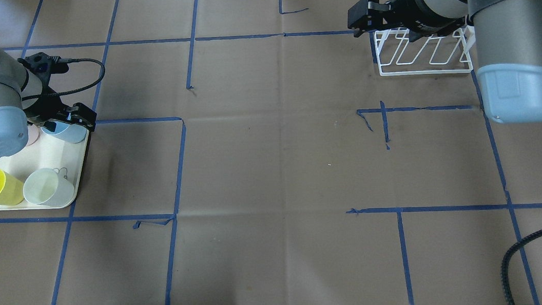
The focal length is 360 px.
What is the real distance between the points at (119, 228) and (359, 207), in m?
0.531
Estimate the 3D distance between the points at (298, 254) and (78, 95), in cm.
68.9
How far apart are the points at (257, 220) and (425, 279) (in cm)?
35.9
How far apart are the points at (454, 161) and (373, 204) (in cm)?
21.2
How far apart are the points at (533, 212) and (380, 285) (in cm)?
36.7
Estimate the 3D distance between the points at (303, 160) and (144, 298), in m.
0.439
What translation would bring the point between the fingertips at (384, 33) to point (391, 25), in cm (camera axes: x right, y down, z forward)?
-1.6, 0.9, -8.6
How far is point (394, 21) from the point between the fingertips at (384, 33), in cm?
8.9
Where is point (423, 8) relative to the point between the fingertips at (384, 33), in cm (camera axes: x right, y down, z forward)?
-0.5, 1.1, -16.2
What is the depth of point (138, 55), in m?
0.984
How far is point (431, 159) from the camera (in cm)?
82.0
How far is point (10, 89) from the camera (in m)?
0.546
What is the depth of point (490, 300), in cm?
69.7
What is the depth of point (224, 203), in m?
0.800
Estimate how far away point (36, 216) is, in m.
0.811
